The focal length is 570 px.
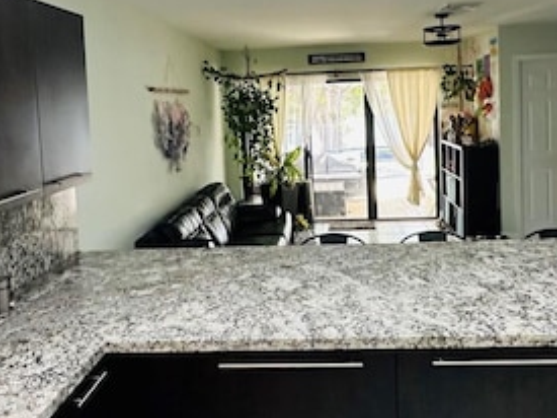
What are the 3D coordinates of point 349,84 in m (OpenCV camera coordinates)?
(1.00, -1.77, 7.78)

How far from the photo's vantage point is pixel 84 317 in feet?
7.22

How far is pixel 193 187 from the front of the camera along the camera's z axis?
6.06 metres

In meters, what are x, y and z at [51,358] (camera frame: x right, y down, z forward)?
(-0.69, 0.44, 1.86)

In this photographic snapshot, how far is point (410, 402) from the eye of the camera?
1.94 m

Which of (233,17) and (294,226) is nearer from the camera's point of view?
(233,17)

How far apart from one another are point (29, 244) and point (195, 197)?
2.95m

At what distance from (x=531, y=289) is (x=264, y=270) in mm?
1105

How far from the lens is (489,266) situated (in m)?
2.51

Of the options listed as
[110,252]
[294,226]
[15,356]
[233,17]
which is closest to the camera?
[15,356]

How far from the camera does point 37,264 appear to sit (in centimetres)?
270

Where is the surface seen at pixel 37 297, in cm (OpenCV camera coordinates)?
(-99, 34, 247)

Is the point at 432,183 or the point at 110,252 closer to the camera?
the point at 110,252

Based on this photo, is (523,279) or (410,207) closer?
(523,279)

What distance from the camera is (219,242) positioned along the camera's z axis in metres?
5.15

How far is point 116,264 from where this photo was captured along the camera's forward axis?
293cm

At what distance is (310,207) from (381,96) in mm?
1814

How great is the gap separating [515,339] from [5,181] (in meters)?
1.72

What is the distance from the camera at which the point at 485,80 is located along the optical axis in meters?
6.41

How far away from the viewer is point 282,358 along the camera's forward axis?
76.7 inches

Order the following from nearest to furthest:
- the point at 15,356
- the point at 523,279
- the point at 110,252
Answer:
1. the point at 15,356
2. the point at 523,279
3. the point at 110,252

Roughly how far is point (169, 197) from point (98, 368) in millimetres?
3263

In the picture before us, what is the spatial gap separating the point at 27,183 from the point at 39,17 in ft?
2.04
